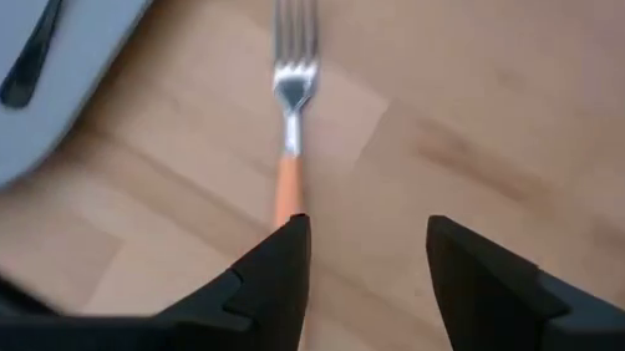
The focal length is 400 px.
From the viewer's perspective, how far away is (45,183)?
0.23 metres

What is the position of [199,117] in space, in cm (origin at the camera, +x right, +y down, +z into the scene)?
(-6.2, -3.2, 22.8)

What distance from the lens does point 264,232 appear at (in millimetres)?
221

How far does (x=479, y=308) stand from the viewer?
0.249ft

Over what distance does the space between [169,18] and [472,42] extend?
0.564 feet

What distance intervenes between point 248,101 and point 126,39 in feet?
0.26

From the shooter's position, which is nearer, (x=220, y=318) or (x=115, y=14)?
(x=220, y=318)

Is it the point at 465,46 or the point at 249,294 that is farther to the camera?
the point at 465,46

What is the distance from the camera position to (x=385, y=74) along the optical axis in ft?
0.73

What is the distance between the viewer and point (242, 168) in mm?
224

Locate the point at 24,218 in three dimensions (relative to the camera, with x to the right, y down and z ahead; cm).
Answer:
(-15.8, 2.3, 23.2)

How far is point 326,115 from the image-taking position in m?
0.22

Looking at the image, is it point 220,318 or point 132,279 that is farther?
point 132,279

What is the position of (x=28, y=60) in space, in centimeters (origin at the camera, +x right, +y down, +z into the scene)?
(-15.8, -6.4, 23.1)

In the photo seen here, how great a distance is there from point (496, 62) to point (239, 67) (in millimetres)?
143

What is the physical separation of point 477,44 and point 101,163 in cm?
22.0

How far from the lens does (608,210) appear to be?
8.17 inches

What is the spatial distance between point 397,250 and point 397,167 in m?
0.04

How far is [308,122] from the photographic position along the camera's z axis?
0.22 m

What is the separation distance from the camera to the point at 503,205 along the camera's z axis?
212 millimetres

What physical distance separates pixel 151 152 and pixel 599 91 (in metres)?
0.25
